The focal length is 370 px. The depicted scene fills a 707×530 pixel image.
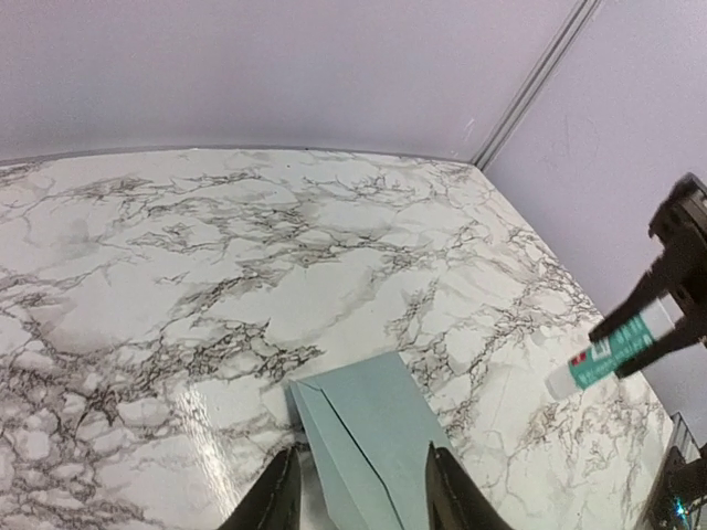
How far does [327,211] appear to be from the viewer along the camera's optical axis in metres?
0.470

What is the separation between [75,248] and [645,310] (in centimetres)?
43.7

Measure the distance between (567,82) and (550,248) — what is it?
0.371 meters

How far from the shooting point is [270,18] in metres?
0.385

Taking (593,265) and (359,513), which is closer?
(359,513)

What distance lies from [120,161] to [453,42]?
1.779 feet

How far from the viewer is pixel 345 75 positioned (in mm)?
511

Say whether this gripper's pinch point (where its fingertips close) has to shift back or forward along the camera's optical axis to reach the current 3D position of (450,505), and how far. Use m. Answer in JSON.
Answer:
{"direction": "back", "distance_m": 0.028}

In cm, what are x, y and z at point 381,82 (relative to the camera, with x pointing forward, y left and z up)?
(54.9, -3.4, 30.7)

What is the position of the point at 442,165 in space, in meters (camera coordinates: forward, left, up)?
(0.719, -0.165, 0.217)

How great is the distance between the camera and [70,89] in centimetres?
31.5

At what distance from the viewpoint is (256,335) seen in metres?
0.316

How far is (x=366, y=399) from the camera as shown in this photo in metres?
0.315

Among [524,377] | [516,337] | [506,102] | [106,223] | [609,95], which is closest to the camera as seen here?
[106,223]

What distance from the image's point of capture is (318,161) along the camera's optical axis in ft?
1.781

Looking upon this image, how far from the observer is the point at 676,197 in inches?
5.90

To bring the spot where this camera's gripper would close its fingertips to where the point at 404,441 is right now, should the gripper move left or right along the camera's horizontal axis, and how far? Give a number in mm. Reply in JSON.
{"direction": "right", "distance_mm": 38}

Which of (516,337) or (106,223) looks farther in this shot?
(516,337)

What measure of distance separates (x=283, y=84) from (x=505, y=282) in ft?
1.422

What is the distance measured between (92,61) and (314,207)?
1.112ft

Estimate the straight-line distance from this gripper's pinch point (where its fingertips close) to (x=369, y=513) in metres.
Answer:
0.202

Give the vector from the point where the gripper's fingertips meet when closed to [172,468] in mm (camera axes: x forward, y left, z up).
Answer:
(121, 132, -84)

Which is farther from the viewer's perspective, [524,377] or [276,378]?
[524,377]

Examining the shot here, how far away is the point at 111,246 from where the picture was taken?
1.002 feet

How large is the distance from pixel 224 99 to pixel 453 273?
15.41 inches

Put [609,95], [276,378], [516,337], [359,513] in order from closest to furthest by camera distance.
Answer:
[359,513] < [276,378] < [516,337] < [609,95]

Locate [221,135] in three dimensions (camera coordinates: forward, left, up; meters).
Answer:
(0.487, 0.199, 0.197)
